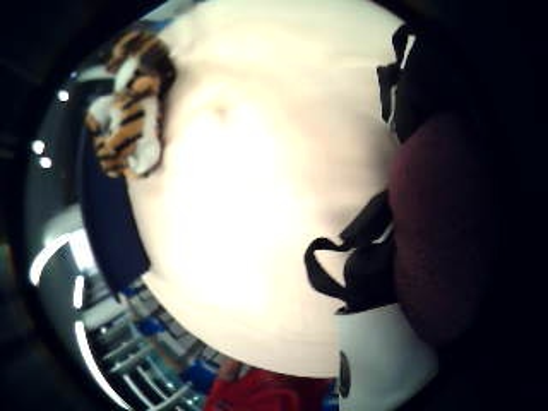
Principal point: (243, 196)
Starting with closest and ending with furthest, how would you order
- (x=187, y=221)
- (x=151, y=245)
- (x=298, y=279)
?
(x=298, y=279), (x=187, y=221), (x=151, y=245)

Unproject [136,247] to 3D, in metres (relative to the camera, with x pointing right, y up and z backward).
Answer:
(-0.179, -0.085, -0.174)

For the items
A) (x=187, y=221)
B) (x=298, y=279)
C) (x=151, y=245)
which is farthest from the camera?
(x=151, y=245)

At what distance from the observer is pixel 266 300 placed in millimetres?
95

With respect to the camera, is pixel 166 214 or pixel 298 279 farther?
pixel 166 214

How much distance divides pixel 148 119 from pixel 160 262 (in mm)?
196

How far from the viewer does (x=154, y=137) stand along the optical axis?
0.326ft

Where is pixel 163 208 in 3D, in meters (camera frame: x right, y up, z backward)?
(-0.088, -0.012, -0.132)

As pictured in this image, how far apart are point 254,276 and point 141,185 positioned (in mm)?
177

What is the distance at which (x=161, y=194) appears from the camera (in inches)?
5.10

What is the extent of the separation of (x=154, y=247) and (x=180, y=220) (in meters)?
0.098

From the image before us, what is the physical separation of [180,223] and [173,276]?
0.339 feet

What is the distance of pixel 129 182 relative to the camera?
174 mm

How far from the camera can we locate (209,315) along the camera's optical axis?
145 millimetres

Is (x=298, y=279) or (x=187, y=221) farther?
(x=187, y=221)

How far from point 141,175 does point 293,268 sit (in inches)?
6.19

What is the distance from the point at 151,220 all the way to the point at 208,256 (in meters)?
0.101

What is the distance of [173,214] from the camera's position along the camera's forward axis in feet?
0.411

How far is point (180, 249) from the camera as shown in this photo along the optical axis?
0.132 m

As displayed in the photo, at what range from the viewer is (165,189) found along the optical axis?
0.125 m

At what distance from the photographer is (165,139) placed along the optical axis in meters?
0.114

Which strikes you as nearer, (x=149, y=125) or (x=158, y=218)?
(x=149, y=125)

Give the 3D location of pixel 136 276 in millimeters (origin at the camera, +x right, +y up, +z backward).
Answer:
(-179, -133, -158)
